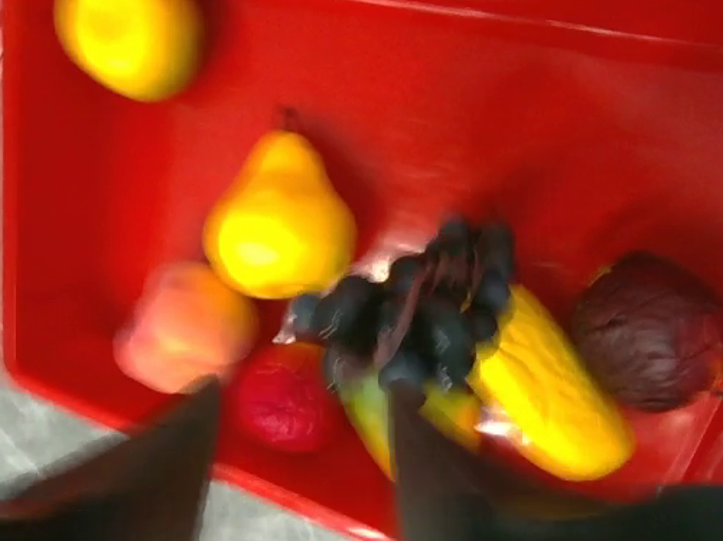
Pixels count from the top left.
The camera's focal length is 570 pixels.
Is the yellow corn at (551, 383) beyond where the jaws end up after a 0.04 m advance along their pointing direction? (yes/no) Yes.
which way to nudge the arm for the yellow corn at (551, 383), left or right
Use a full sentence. Relative to the gripper, the yellow corn at (551, 383) is on the right.
